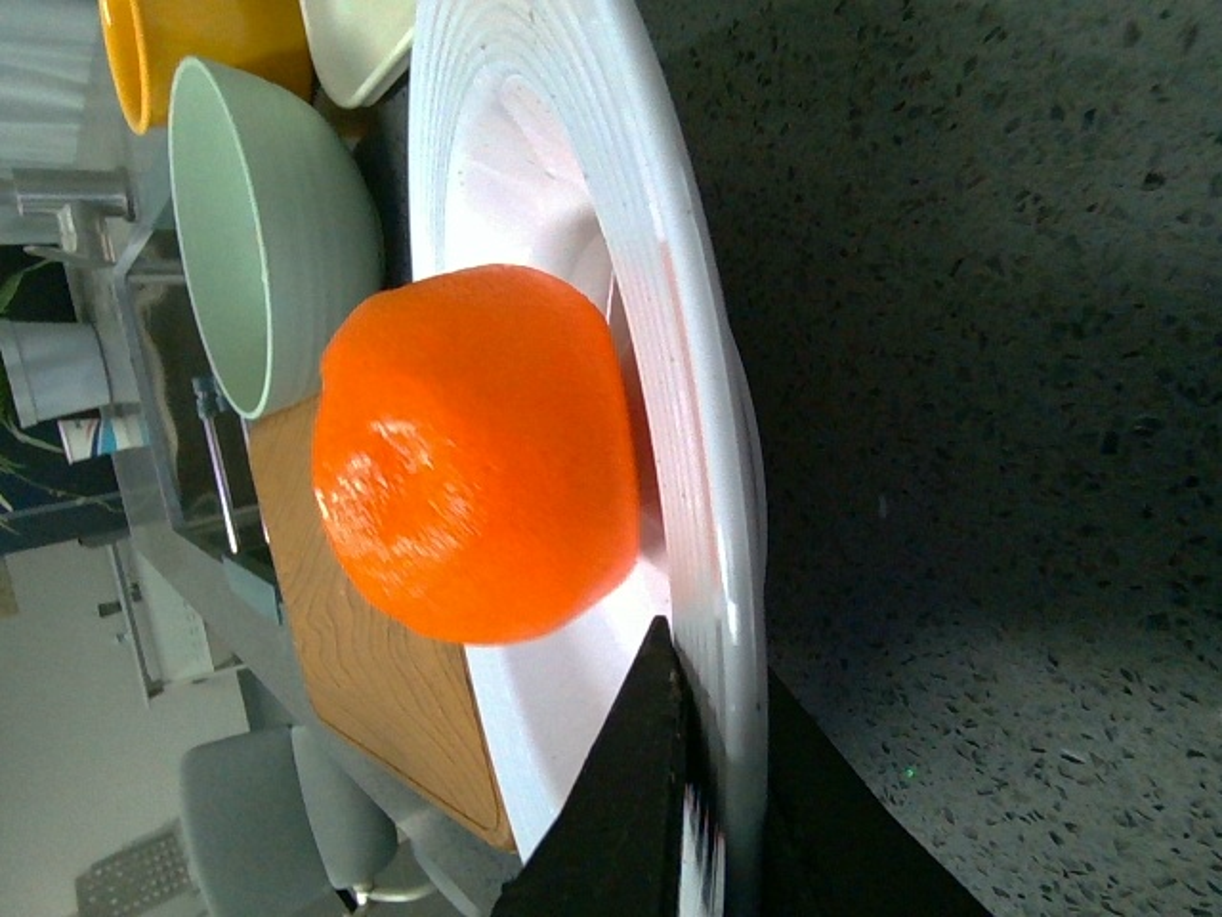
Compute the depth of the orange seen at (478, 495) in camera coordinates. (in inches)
4.6
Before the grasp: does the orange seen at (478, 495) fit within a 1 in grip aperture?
nope
